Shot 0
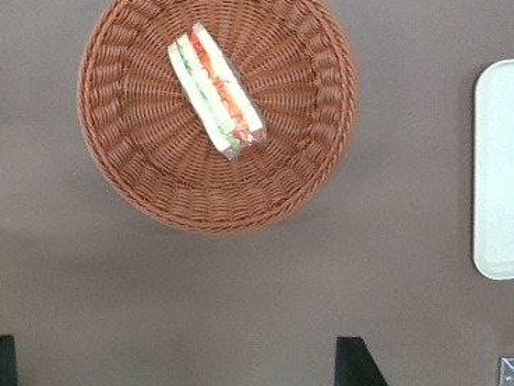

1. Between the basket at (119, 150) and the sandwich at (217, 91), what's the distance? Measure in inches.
5.8
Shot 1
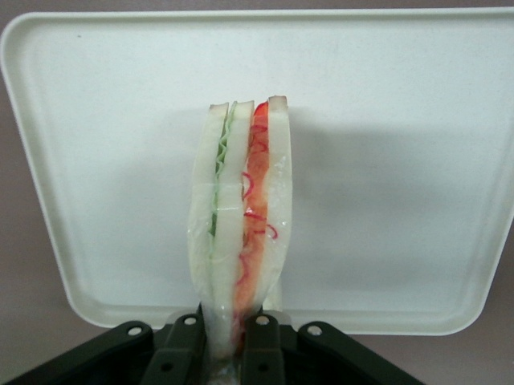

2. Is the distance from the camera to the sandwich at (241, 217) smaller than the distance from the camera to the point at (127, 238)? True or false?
True.
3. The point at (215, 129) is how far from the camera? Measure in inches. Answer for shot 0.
19.8
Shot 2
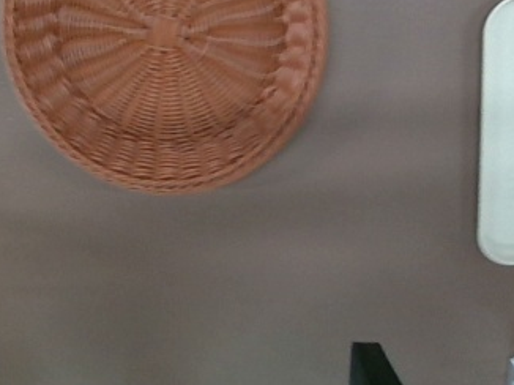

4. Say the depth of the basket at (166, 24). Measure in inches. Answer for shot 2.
22.2
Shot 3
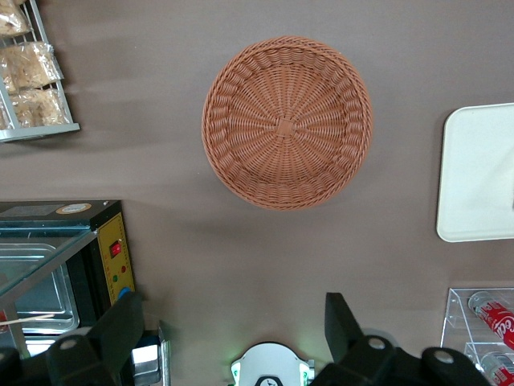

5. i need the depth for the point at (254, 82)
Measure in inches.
21.8
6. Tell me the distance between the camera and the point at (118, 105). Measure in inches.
23.3
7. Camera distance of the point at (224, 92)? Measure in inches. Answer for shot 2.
23.0
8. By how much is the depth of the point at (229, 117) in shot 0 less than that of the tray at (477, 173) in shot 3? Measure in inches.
3.6
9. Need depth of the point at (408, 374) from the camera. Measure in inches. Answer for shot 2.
27.4
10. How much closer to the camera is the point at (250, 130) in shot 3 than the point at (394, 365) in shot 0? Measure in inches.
5.6
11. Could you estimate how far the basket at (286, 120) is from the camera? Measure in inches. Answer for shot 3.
22.5
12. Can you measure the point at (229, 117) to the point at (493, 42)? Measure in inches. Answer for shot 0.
12.9
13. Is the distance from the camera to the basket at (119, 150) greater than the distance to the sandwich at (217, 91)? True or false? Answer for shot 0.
True.
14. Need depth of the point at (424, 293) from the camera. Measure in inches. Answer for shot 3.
26.7
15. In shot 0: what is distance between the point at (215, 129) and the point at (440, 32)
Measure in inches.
11.5
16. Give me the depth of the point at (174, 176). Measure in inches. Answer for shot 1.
9.9
